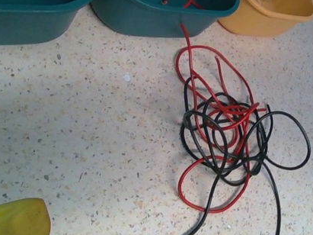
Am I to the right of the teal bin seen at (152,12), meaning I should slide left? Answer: yes
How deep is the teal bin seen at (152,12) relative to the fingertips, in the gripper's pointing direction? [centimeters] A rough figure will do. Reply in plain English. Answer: The axial distance from the jaws to the teal bin seen at (152,12) is 20 cm.
